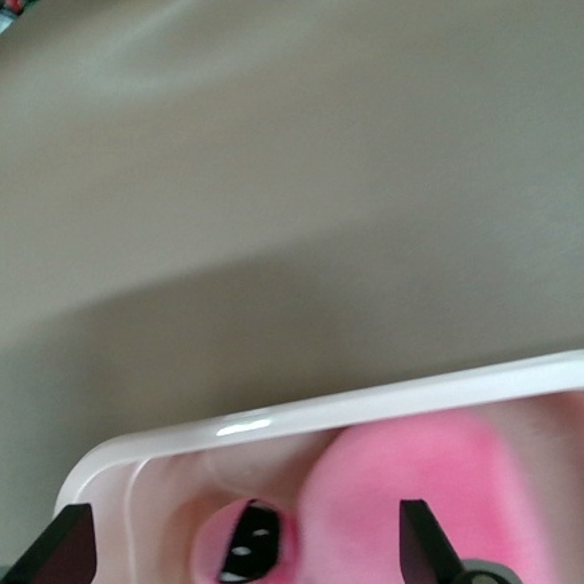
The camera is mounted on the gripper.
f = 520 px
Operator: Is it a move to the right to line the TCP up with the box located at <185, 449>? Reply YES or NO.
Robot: NO.
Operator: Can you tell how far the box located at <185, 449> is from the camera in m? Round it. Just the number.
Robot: 0.25
